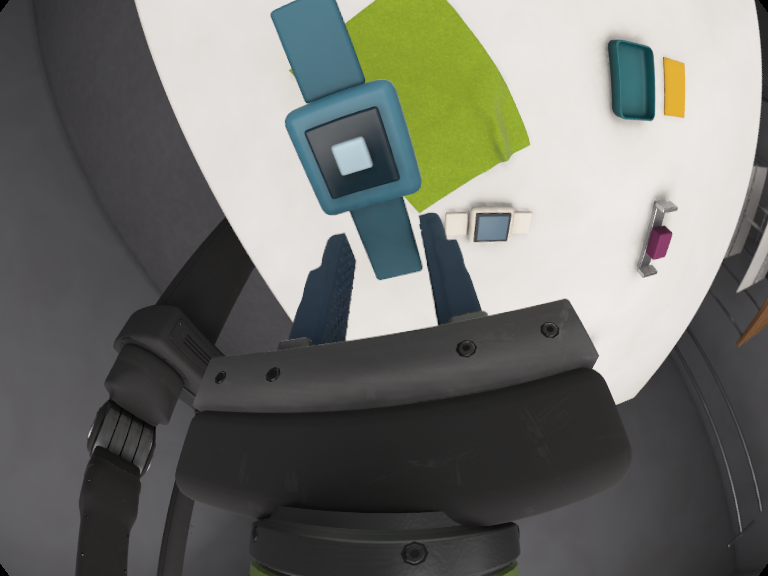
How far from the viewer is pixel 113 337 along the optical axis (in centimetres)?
105.9

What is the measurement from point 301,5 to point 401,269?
0.472ft

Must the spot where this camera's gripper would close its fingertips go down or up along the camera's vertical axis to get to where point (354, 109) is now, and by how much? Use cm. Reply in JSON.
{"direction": "up", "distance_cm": 4.4}

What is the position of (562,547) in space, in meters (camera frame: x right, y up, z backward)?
(1.282, -1.864, -1.136)

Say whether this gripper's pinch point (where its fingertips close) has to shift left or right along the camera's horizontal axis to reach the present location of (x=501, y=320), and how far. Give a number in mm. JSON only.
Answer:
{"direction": "right", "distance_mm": 27}

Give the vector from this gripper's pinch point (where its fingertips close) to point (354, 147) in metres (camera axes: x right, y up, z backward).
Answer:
(-0.013, 0.029, 0.049)

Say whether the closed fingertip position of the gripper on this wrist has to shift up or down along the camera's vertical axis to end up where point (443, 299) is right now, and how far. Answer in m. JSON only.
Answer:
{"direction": "down", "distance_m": 0.030}

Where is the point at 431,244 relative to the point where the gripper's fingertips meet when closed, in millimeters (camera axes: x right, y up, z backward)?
(19, -8, 33)

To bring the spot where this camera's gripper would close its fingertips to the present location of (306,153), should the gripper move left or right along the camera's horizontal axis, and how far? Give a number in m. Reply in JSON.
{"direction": "left", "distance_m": 0.034}

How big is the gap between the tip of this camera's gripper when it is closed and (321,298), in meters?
0.058

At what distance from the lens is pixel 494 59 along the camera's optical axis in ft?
0.665

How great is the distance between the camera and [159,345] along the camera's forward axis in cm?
36.7

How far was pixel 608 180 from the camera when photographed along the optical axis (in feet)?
0.896

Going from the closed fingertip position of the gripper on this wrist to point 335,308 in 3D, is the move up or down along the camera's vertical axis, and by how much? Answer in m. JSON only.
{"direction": "down", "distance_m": 0.035}

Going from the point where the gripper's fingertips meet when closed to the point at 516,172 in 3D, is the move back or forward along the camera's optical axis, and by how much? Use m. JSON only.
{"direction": "forward", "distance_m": 0.132}

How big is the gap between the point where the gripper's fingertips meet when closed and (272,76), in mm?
230

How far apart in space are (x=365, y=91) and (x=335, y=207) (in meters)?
0.054

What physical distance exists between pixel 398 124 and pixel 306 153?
4.1 centimetres

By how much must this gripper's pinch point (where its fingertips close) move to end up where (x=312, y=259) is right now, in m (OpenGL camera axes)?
(-0.097, 0.012, -0.221)

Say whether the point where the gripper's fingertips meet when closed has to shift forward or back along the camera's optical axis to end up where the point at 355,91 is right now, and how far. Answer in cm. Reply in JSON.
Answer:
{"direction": "back", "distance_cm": 5.8}
